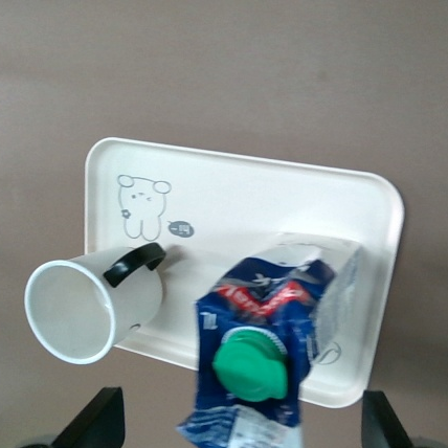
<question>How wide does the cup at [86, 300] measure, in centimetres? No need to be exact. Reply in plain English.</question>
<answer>Side to side, the width of the cup at [86, 300] is about 9 centimetres.</answer>
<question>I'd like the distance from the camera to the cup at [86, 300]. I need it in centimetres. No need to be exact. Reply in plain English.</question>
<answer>The cup at [86, 300] lies at roughly 41 centimetres from the camera.</answer>
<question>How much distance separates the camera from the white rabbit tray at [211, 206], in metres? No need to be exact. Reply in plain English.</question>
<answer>In camera coordinates, the white rabbit tray at [211, 206] has a depth of 0.38 metres.</answer>
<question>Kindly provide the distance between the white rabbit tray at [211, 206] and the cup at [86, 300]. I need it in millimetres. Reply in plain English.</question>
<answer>The real-world distance between the white rabbit tray at [211, 206] and the cup at [86, 300] is approximately 162 millimetres.</answer>
